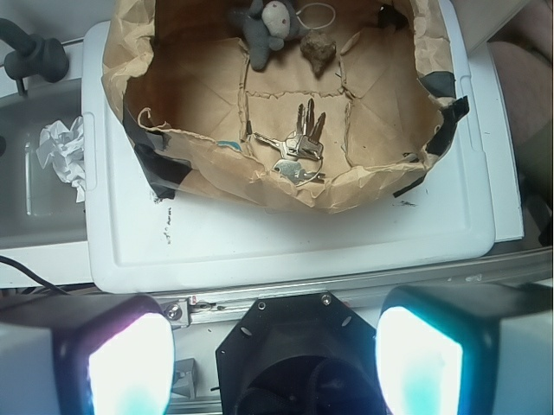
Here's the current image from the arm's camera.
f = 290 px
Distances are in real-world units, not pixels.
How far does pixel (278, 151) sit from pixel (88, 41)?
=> 24.9 cm
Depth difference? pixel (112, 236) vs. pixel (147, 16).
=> 10.2 cm
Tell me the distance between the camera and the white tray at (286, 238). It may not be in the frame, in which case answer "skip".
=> 28.2 cm
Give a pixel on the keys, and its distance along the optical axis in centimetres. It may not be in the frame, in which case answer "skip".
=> (299, 150), 28.3 cm
